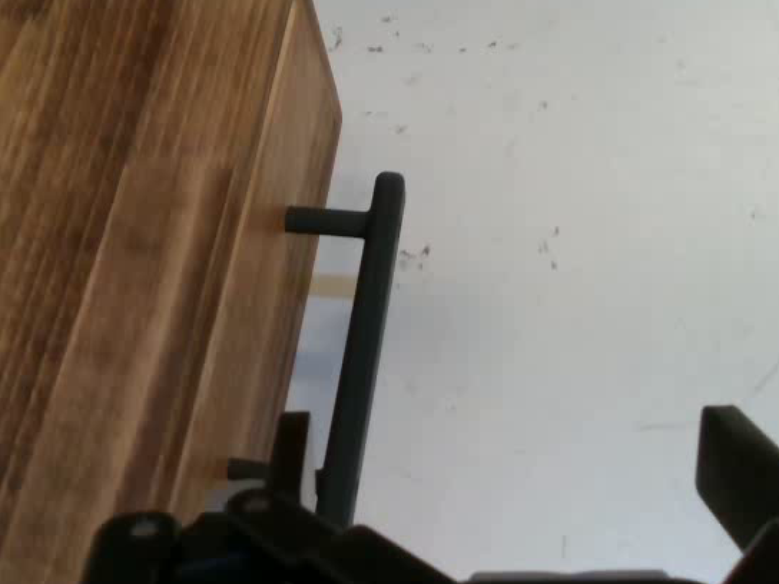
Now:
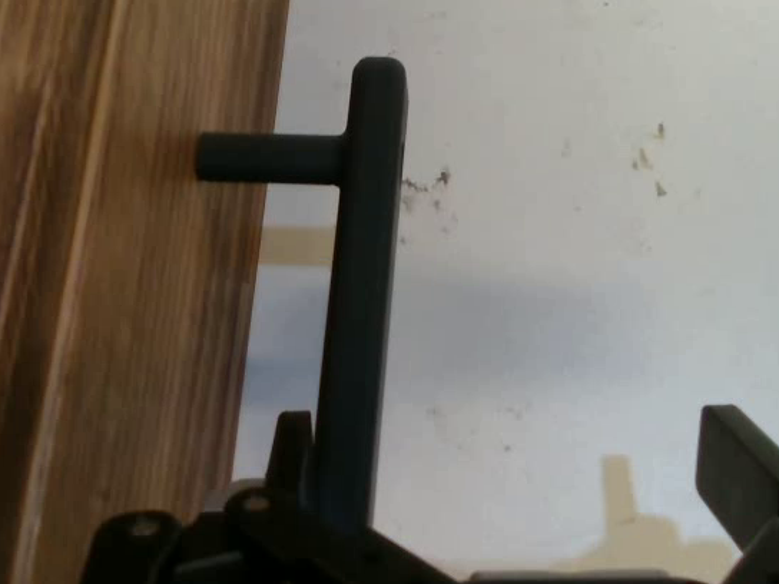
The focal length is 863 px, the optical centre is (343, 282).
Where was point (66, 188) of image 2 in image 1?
[236, 217]
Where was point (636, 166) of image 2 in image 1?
[540, 251]
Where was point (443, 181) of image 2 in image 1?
[425, 252]
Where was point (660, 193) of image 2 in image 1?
[554, 267]
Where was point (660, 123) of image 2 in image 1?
[557, 227]
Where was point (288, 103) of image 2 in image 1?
[333, 202]
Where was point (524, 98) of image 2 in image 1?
[477, 207]
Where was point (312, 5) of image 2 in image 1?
[352, 145]
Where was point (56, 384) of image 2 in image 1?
[224, 308]
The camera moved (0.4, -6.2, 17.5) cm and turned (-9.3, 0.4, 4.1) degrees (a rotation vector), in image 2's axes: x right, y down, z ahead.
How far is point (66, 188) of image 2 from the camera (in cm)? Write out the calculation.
In image 1: (236, 217)
Lens distortion: small
With the camera's turn undone = (236, 217) rotated by (9.3, -0.4, -4.1) degrees = (217, 81)
Shift in x = 217 - 66 = 151 px
Pixels from centre = 217 - 343 = -126 px
Depth = (focal length * move right - pixels from centre * move ahead) / shift = (863 * 0.4 - (-126) * 17.5) / 151 = (345.2 - (-2205)) / 151 = 2550.2 / 151 = 16.9 cm
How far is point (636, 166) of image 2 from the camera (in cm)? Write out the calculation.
In image 1: (540, 251)
Lens distortion: small
With the camera's turn undone = (540, 251) rotated by (9.3, -0.4, -4.1) degrees = (530, 95)
Shift in x = 530 - 636 = -106 px
Pixels from centre = 530 - 343 = 187 px
Depth = (focal length * move right - pixels from centre * move ahead) / shift = (863 * 0.4 - 187 * 17.5) / (-106) = (345.2 - 3272.5) / (-106) = -2927.3 / (-106) = 27.6 cm
